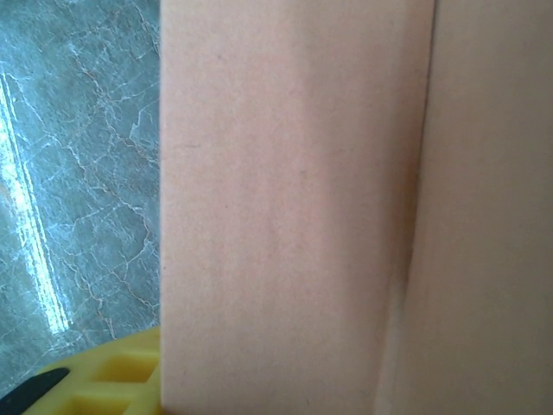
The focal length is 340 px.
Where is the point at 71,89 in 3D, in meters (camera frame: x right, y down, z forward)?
(-0.086, -0.047, 0.138)

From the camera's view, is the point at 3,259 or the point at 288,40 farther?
the point at 3,259

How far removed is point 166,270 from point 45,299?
12.9 cm

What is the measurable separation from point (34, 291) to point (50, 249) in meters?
0.020

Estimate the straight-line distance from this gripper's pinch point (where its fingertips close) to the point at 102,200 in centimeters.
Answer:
9.9

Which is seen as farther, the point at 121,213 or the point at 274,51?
the point at 121,213

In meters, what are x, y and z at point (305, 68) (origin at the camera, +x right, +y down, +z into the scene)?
(0.004, -0.020, 0.049)

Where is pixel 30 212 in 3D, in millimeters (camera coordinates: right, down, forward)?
(-105, 3, 141)

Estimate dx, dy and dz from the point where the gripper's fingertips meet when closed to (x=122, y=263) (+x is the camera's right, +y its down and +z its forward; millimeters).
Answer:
(-70, -9, 55)

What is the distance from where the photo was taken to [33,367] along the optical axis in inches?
5.80

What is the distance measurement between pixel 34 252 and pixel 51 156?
0.138 ft

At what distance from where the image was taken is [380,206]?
51 mm

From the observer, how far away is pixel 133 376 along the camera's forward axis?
0.070 meters

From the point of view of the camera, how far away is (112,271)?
0.485 ft

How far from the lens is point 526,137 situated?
0.043 meters

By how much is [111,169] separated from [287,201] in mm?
119

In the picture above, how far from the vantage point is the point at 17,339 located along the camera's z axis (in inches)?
5.71

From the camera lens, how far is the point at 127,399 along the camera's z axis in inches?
2.24

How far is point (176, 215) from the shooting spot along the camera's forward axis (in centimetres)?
5.1

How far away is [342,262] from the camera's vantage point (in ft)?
0.170

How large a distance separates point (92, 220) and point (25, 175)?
0.032 metres

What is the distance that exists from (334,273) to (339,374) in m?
0.017

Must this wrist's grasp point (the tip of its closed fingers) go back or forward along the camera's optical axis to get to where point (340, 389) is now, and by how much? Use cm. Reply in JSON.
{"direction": "back", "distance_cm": 3.9}

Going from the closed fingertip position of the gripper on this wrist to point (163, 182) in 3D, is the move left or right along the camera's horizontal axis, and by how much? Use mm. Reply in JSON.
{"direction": "left", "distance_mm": 18}

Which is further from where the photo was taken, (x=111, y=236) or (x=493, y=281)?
(x=111, y=236)
